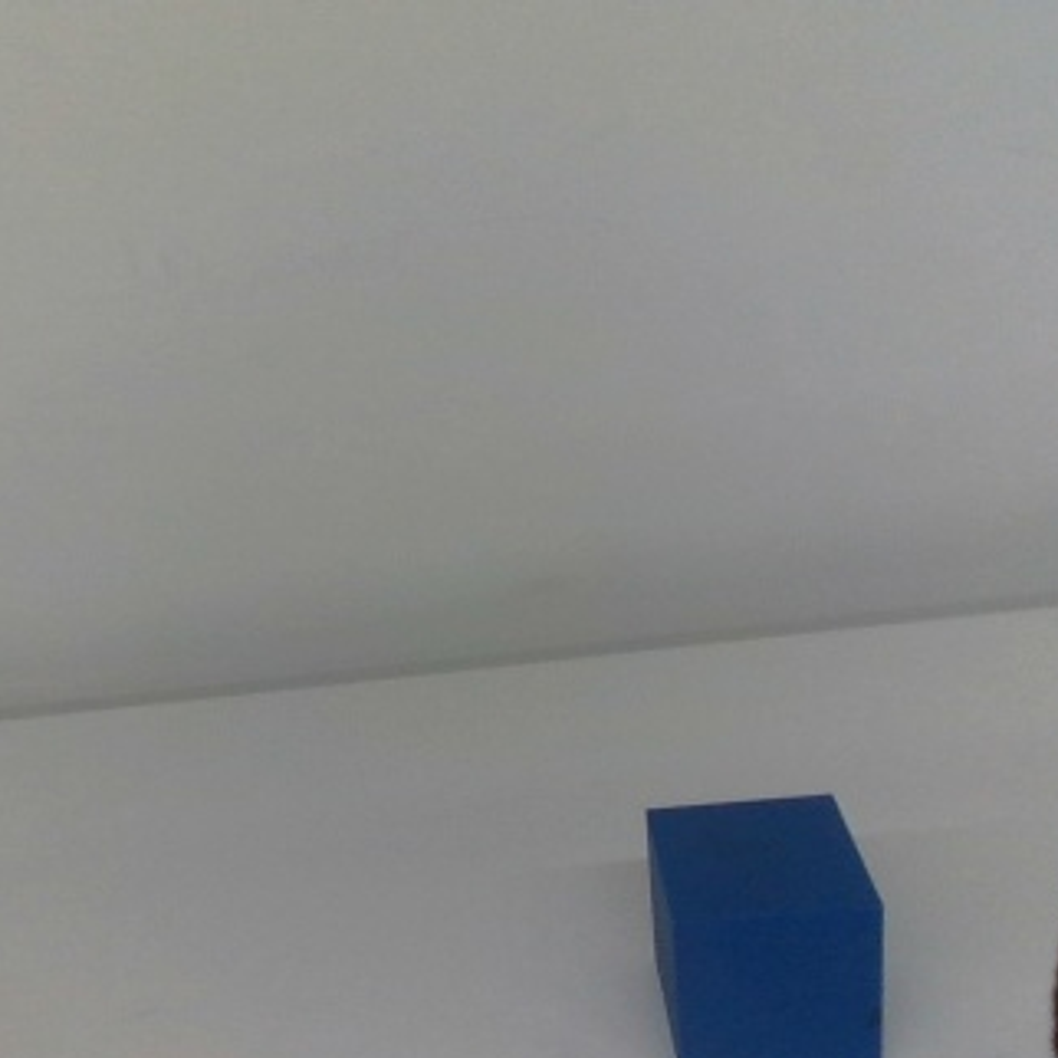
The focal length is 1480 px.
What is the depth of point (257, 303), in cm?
58.4
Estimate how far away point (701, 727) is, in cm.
53.8
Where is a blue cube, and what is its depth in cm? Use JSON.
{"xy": [767, 941], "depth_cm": 35.3}
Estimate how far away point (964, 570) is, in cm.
63.8
